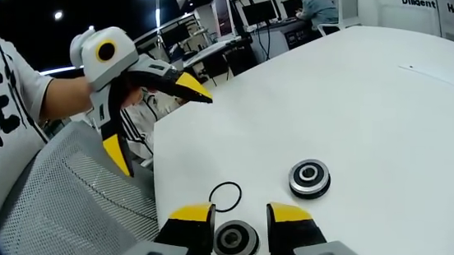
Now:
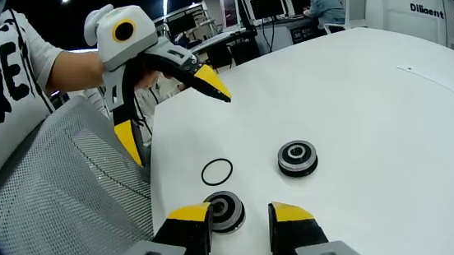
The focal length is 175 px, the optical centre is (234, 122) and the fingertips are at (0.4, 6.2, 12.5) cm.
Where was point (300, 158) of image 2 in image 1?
[313, 180]
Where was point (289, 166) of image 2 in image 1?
[302, 189]
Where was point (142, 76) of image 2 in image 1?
[128, 93]
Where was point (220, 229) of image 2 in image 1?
out of view
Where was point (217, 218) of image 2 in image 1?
[232, 249]
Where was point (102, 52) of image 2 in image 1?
[88, 73]
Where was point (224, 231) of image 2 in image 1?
out of view
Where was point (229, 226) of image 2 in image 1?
out of view
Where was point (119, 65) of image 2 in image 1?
[105, 84]
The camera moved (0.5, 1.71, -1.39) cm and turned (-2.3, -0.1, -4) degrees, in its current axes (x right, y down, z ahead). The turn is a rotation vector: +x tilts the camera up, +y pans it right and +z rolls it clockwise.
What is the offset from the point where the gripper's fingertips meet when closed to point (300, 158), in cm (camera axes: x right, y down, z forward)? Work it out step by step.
Match in image 1: (313, 180)
Lens distortion: too large to triangulate
Estimated depth ≈ 16.3 cm
Right of the camera ≈ 6.6 cm
Down from the camera ≈ 3.6 cm
Offset = (right, down, depth) - fingertips = (6.6, 3.6, 16.3) - (0.4, 6.2, 12.5) = (6.2, -2.6, 3.8) cm
Between the fingers? no
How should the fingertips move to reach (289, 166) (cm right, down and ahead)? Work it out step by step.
Match in image 1: (302, 189)
Lens distortion: too large to triangulate
Estimated depth ≈ 16.2 cm
Right of the camera ≈ 5.5 cm
Down from the camera ≈ 4.3 cm
Offset = (right, down, depth) - fingertips = (5.5, 4.3, 16.2) - (0.4, 6.2, 12.5) = (5.1, -1.9, 3.7) cm
Between the fingers? no
